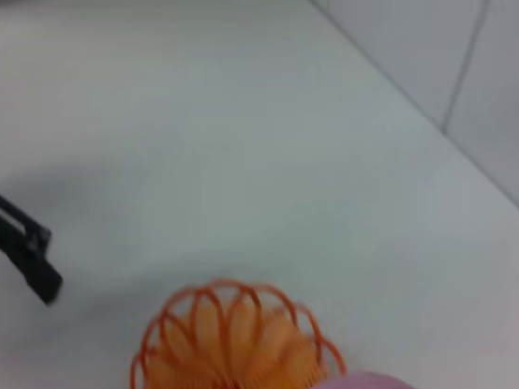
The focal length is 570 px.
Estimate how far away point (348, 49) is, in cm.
60.6
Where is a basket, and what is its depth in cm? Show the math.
Position in the image: (229, 363)
Endpoints: (132, 363), (344, 363)
Size in pixels = 344 - 132 = 212 px
Physical size ~ 13.9 cm
Distance = focal length * physical size / size in pixels = 570 * 13.9 / 212 = 37.4 cm
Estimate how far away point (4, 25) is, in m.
0.631
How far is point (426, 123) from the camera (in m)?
0.531
